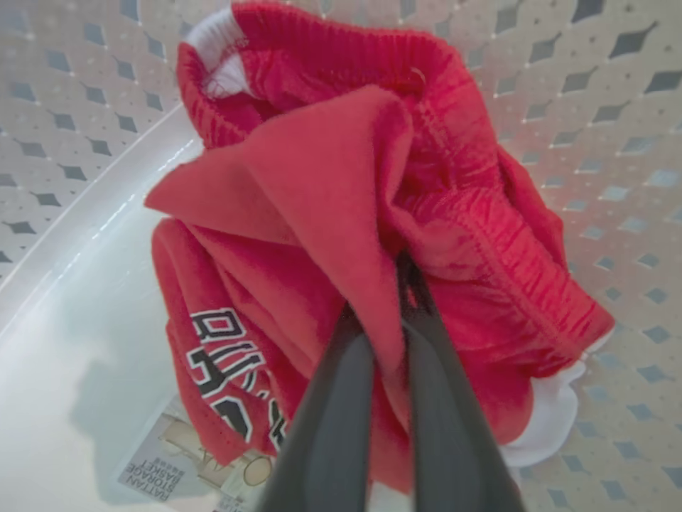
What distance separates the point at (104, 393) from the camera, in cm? The depth is 14.2 cm.
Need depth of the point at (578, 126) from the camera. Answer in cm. Its depth is about 9.1 cm.
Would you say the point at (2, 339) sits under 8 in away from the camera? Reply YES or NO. YES.
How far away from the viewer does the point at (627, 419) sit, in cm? Close to 10.3 cm.
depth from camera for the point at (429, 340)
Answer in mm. Roughly 70 mm from the viewpoint.
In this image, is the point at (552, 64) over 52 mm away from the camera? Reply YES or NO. YES.
